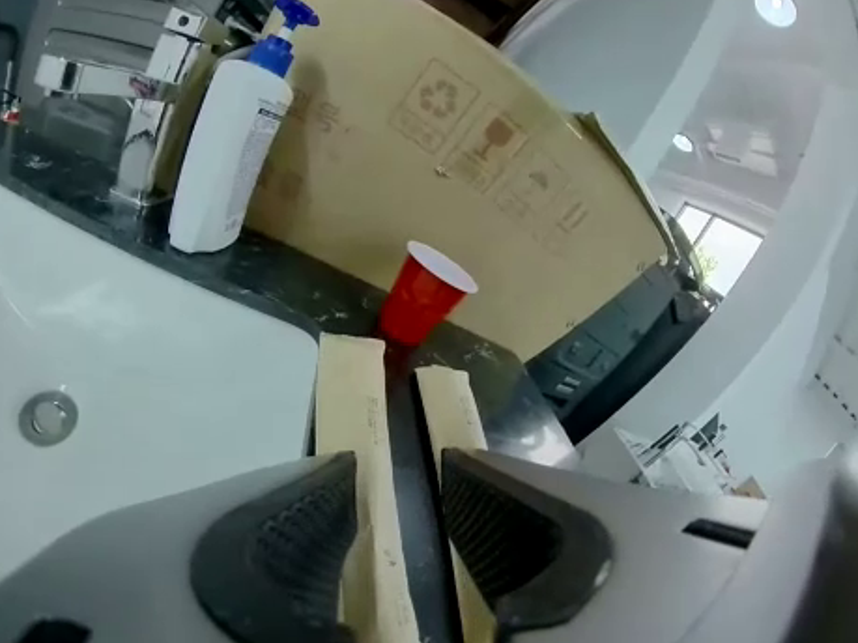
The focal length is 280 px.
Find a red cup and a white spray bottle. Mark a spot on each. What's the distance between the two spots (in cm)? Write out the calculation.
Red cup: at (425, 298), depth ~ 23.2 cm
White spray bottle: at (219, 154), depth ~ 17.0 cm
Gap in the image plane ~ 18.5 cm
Depth gap = 23.2 - 17.0 = 6.2 cm
Total distance = sqrt(gap in the image plane**2 + depth gap**2) = sqrt(18.5**2 + 6.2**2) = 19.5 cm
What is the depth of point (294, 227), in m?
0.29
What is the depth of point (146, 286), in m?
0.15
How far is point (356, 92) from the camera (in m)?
0.21
